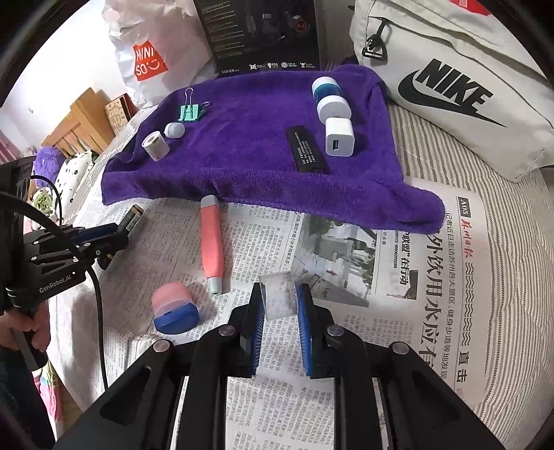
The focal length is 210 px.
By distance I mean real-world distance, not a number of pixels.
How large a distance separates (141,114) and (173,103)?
0.176 metres

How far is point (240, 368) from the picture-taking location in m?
0.063

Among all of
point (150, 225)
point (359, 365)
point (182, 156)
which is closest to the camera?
point (359, 365)

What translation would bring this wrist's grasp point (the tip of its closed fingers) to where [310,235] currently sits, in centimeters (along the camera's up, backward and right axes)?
(3.7, -3.4, 2.1)

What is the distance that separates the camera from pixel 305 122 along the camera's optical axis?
0.718ft

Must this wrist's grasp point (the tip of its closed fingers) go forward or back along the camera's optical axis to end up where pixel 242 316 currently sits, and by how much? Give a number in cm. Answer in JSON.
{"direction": "back", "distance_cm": 4.2}

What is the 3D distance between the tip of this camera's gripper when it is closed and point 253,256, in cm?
4.5

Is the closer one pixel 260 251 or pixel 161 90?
pixel 260 251

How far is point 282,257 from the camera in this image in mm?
159

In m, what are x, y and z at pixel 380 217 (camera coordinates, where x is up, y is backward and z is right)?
(0.013, -0.142, 0.072)

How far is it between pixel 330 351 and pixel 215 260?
0.365 feet

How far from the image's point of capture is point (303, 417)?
100 millimetres

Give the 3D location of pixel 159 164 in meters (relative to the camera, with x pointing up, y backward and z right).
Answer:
(0.093, -0.233, -0.159)

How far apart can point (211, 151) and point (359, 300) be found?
21.2 cm

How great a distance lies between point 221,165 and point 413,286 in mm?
208

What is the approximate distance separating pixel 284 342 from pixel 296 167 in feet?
0.480

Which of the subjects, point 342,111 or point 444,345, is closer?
point 444,345

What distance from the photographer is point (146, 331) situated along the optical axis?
0.461 feet

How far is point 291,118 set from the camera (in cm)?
22.6

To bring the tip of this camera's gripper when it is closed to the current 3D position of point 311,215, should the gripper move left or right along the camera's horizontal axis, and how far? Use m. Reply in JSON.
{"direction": "right", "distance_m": 0.023}

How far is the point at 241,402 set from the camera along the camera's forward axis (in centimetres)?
10.9

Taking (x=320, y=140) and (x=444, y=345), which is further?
(x=320, y=140)

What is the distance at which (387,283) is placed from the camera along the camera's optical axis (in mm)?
136

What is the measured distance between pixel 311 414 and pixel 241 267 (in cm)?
12.0

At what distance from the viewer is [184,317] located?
0.129 m

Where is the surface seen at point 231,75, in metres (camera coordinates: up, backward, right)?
(0.328, -0.338, -0.103)

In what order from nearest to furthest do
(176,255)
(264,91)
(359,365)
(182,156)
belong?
(359,365) < (176,255) < (182,156) < (264,91)
